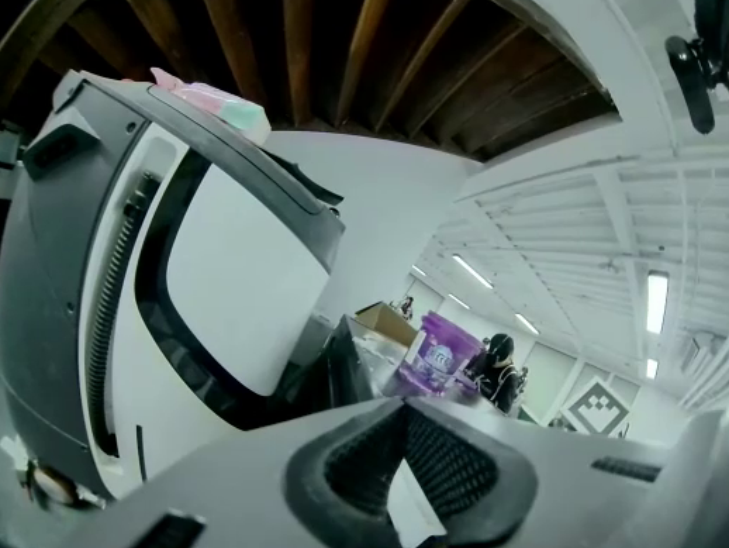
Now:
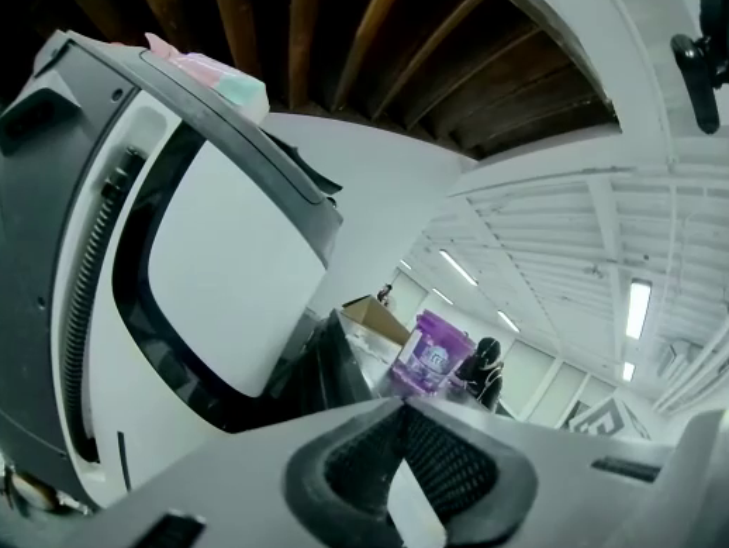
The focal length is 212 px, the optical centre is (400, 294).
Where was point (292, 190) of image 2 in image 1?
[291, 203]
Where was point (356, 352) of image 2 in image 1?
[362, 354]
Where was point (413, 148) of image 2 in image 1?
[417, 156]
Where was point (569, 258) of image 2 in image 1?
[583, 254]
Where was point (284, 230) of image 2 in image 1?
[286, 239]
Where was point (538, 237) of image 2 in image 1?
[550, 235]
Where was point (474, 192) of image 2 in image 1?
[482, 194]
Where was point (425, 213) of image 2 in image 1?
[434, 218]
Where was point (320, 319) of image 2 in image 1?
[333, 326]
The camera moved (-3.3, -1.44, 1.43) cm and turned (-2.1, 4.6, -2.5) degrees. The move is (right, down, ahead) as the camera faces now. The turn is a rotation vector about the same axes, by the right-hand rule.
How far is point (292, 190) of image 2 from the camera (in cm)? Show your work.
Same point in image 1: (291, 203)
Lens distortion: too large to triangulate
Depth by eye ≈ 25.3 cm
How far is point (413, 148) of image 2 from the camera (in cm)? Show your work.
Same point in image 1: (417, 156)
Lens distortion: too large to triangulate
Depth by eye ≈ 149.7 cm
